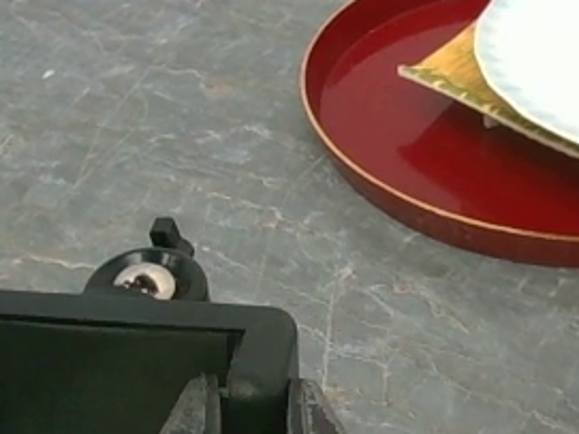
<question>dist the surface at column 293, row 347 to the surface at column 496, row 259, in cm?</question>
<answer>29.3 cm</answer>
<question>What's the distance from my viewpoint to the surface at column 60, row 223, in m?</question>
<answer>0.469 m</answer>
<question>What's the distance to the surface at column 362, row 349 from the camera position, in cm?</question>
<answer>38.4 cm</answer>
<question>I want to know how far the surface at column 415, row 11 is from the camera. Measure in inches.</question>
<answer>23.7 in</answer>
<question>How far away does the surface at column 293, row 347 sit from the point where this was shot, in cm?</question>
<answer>14.6 cm</answer>
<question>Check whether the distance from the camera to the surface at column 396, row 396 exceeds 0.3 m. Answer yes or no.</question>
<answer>yes</answer>
